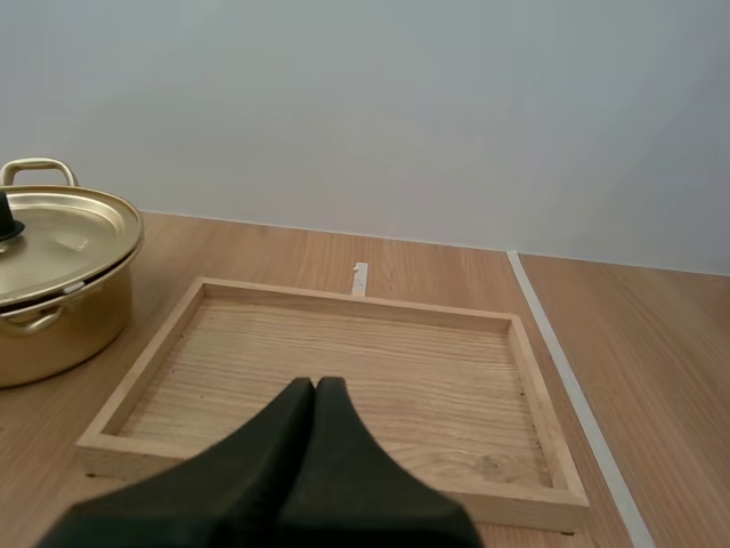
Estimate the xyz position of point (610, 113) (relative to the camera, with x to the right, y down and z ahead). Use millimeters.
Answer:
(226, -153, 408)

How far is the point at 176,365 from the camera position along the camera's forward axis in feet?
0.956

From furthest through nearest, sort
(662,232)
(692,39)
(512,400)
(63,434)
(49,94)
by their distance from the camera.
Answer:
(662,232), (49,94), (692,39), (512,400), (63,434)

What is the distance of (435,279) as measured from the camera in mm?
431

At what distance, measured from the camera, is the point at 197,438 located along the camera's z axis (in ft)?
0.809

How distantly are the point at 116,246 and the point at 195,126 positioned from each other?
0.640 ft

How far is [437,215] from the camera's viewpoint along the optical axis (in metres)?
0.474

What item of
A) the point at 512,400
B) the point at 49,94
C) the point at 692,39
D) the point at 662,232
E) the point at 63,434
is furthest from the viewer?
the point at 662,232

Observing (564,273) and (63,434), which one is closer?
(63,434)

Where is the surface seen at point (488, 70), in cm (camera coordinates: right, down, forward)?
(10.8, -18.6, 39.2)

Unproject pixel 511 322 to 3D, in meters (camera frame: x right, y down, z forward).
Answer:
(0.112, 0.035, 0.345)

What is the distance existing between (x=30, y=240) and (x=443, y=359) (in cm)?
28.7

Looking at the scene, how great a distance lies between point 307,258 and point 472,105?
21.4cm

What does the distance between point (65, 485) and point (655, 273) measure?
1.804 feet

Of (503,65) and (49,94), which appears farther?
(49,94)

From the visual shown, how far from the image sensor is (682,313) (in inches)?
16.60

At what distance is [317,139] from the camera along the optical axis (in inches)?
17.19

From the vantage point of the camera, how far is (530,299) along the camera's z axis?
41.6 cm

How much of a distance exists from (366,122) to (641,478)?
1.168 feet

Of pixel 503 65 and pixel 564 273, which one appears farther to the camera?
pixel 564 273

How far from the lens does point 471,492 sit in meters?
0.220

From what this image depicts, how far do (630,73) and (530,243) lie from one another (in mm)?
182

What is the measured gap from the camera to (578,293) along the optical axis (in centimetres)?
43.3
